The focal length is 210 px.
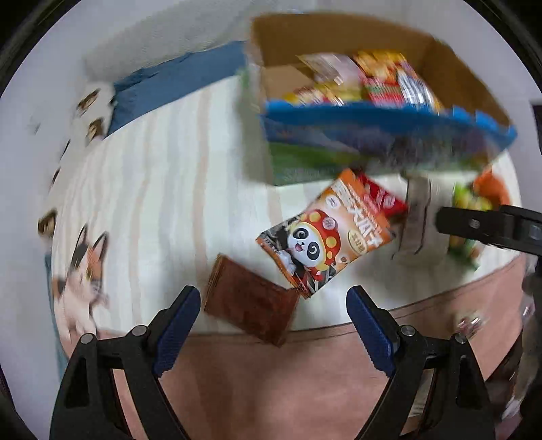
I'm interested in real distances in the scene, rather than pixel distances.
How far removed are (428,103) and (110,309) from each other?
0.496 meters

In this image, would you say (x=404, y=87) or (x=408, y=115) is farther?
(x=404, y=87)

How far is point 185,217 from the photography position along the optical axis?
20.8cm

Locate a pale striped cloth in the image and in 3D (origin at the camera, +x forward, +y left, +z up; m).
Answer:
(163, 190), at (0.219, 0.135, 0.052)

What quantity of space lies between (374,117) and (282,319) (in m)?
0.179

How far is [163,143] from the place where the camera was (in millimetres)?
234

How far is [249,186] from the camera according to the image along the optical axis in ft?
0.704

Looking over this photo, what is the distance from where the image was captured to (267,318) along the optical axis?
18.2 cm

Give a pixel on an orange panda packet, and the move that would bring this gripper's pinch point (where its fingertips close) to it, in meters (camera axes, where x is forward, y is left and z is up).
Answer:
[325, 237], offset (0.062, -0.046, 0.032)

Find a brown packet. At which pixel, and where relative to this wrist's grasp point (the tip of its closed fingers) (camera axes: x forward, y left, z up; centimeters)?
(251, 301), offset (5.5, 2.3, -2.8)

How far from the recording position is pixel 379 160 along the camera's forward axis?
0.168m

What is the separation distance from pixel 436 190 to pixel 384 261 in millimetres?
114

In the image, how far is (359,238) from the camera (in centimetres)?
19.0

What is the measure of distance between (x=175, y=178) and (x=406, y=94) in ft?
1.057

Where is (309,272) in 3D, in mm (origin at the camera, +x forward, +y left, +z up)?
(190, -30, -35)

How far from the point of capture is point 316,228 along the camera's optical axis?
194 millimetres

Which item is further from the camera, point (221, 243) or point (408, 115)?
point (221, 243)

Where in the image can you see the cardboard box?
(339, 34)

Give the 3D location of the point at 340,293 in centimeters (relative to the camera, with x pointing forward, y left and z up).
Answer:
(18.5, -6.0, -5.6)

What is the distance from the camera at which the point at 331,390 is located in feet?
0.551

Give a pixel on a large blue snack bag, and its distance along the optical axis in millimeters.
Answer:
[383,135], 130 millimeters
